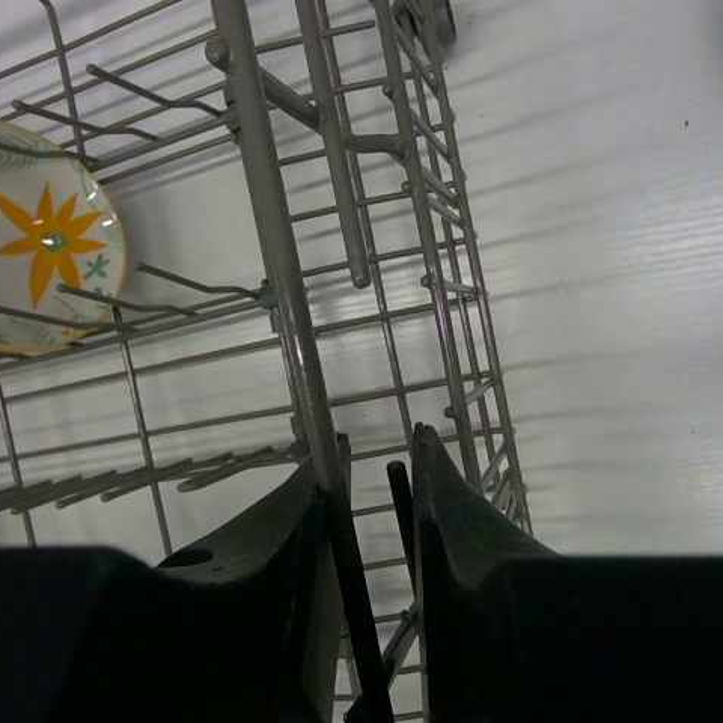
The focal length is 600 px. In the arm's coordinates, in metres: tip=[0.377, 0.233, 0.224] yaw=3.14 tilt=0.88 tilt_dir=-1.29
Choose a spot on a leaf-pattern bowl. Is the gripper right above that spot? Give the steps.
Leaf-pattern bowl: pixel (15, 225)
Spot straight below the gripper: (508, 385)
Gap right in the image ~ -0.264 m
Gap up in the image ~ 0.095 m
Image right, in the arm's axes = (cos(yaw), sin(yaw)) = (cos(3.14), sin(3.14)) = (-1.000, 0.002)
Image up, in the arm's axes = (-sin(yaw), cos(yaw)) = (-0.002, -1.000)
Move = gap right * image right + gap up * image up = -0.264 * (-1.000, 0.002) + 0.095 * (-0.002, -1.000) = (0.264, -0.096) m
Goal = tip + move = (0.377, 0.233) + (0.264, -0.096) = (0.641, 0.137) m
Distance to move = sqrt(0.264**2 + (-0.096)**2) = 0.281 m
Lined up (within 0.02 m)? 0.281 >= 0.02, so no
